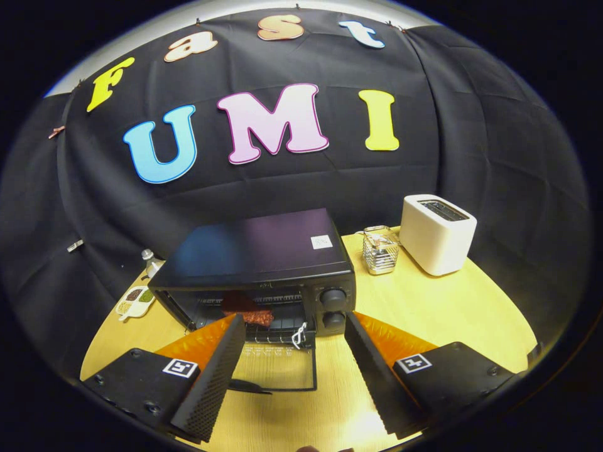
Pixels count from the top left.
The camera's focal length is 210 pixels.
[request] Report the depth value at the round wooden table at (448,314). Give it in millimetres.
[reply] 295 mm.
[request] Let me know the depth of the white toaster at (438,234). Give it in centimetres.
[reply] 36.1 cm.
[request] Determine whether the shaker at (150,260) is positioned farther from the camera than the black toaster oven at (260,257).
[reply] Yes.
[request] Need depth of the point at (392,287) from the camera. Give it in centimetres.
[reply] 40.8 cm.
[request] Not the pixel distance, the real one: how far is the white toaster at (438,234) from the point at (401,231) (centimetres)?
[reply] 18.8 cm.
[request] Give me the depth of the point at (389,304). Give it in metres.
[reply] 0.364 m.
